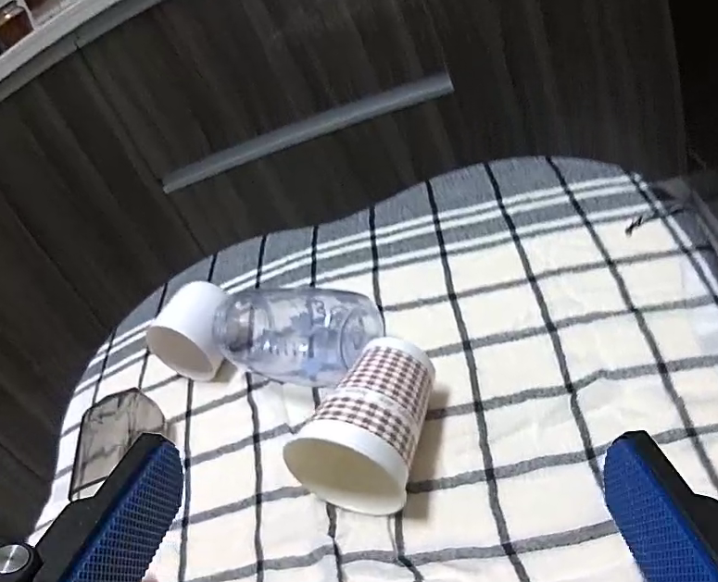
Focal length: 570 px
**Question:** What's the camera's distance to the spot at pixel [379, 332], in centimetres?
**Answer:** Depth: 40.6 cm.

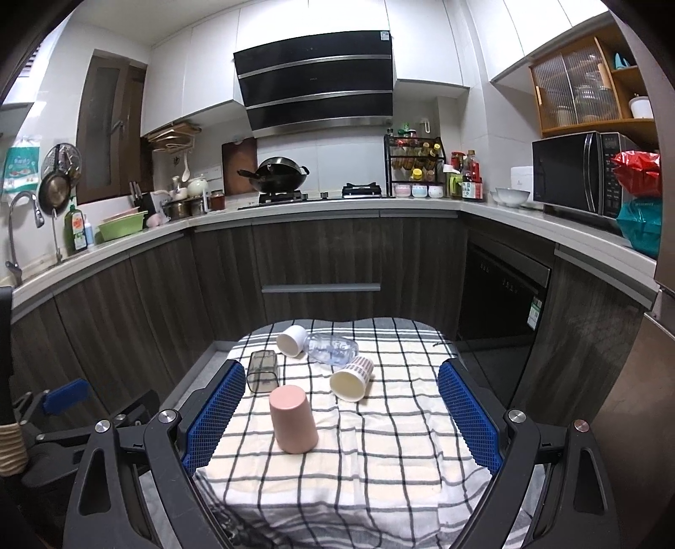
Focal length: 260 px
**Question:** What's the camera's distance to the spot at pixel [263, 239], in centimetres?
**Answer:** Depth: 119.3 cm.

